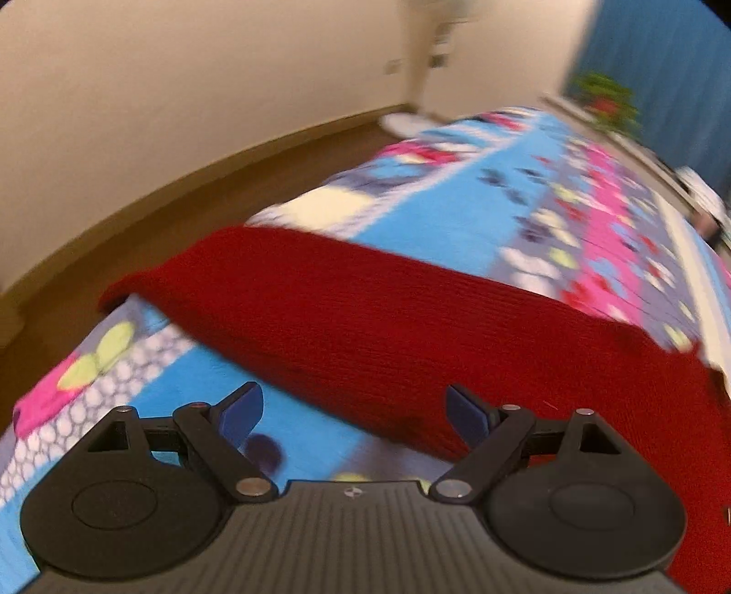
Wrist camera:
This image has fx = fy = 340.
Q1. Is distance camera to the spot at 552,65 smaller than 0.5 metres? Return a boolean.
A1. False

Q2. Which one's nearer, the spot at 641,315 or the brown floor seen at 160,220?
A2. The spot at 641,315 is the nearer one.

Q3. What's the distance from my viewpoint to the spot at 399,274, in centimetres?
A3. 25.5 centimetres or so.

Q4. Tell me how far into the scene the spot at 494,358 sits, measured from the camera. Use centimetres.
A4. The spot at 494,358 sits about 22.0 centimetres away.

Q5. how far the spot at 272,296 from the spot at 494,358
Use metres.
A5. approx 0.157 metres

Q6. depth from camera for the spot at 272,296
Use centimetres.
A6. Estimated at 22.2 centimetres.

